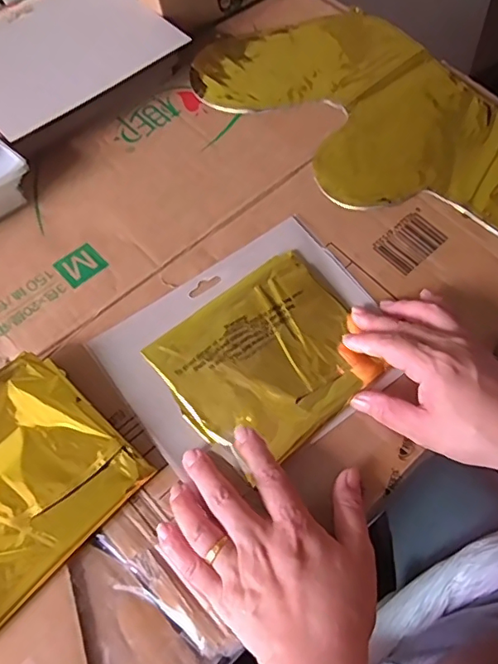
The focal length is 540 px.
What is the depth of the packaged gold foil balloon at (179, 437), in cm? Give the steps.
Edge pixels: (221, 259), (372, 503)
Actual span ≈ 21.6 cm
Span in the image = sqrt((372 - 221)^2 + (503 - 259)^2) = 287 px
Distance = focal length * actual span / span in the image = 540 * 21.6 / 287 = 40.6 cm
